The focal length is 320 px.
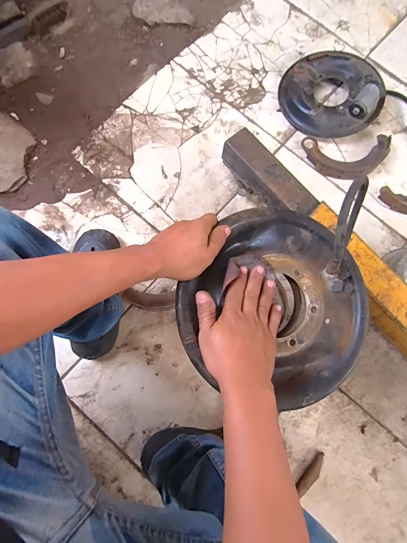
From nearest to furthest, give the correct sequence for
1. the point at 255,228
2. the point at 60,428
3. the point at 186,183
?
1. the point at 60,428
2. the point at 255,228
3. the point at 186,183

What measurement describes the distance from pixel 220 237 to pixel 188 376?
1.319 ft

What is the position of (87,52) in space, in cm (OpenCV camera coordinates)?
(-32.7, -61.6, 89.5)

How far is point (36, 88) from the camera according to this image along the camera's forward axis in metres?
0.858

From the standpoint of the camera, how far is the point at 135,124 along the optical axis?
2.780 feet

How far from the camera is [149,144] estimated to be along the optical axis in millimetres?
837

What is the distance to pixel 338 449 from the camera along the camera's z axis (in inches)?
26.83

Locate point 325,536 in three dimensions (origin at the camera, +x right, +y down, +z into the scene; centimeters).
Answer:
(14.5, 31.5, 37.8)

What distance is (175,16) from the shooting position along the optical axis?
906 mm

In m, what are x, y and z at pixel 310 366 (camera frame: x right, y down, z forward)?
(0.149, 0.132, 0.443)

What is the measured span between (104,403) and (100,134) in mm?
664

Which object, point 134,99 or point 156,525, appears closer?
point 156,525

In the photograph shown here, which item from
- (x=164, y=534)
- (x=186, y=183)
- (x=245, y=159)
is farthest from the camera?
(x=186, y=183)

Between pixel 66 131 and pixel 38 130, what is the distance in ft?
0.230

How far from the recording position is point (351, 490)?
669mm

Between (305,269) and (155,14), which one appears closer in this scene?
(305,269)

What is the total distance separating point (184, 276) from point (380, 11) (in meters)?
1.097

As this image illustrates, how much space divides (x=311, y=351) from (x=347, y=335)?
55 millimetres

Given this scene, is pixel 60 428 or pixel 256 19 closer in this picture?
pixel 60 428

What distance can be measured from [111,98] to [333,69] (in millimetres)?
602

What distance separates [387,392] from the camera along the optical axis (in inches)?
27.92

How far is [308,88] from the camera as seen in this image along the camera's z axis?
0.853 metres

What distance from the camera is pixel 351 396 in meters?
0.712
